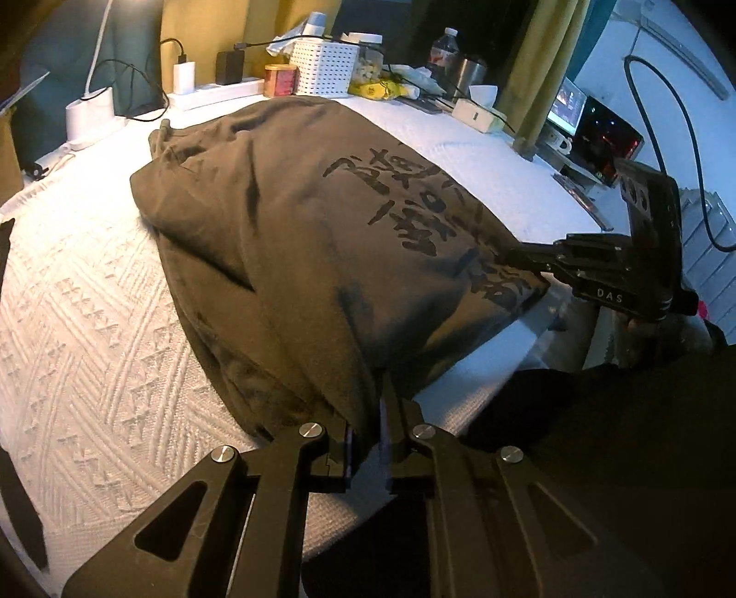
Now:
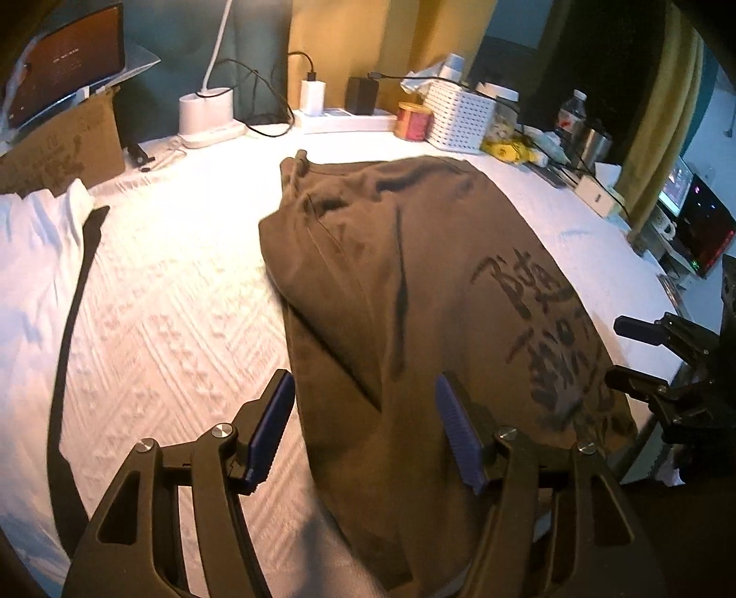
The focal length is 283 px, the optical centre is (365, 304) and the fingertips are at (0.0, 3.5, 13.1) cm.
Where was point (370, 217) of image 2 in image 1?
[225, 151]
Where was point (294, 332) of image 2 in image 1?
[165, 249]
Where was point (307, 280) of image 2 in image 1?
[170, 205]
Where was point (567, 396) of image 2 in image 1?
[449, 246]
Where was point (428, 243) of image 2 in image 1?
[278, 157]
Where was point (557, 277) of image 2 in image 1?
[418, 162]
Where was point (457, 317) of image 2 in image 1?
[310, 204]
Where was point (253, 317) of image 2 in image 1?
[138, 253]
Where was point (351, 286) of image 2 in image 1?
[207, 198]
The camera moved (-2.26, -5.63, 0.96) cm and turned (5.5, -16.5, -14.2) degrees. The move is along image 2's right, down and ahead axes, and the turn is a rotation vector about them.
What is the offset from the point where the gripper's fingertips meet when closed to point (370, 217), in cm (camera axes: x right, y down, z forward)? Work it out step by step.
Match in image 1: (225, 151)
Lens distortion: too large to triangulate
Estimated depth ≈ 21.6 cm
Right of the camera ≈ 0.3 cm
Down from the camera ≈ -6.8 cm
From the fingertips = (right, down, depth) - fingertips = (0.3, -6.8, 21.6) - (0.0, 3.5, 13.1) = (0.3, -10.3, 8.5) cm
Between the fingers? no
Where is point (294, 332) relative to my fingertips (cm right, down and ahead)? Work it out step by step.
Match in image 1: (165, 249)
Lens distortion: too large to triangulate
Estimated depth ≈ 15.8 cm
Right of the camera ≈ -4.1 cm
Down from the camera ≈ 1.7 cm
From the fingertips = (right, down, depth) - fingertips = (-4.1, 1.7, 15.8) - (0.0, 3.5, 13.1) = (-4.1, -1.8, 2.7) cm
Between the fingers? no
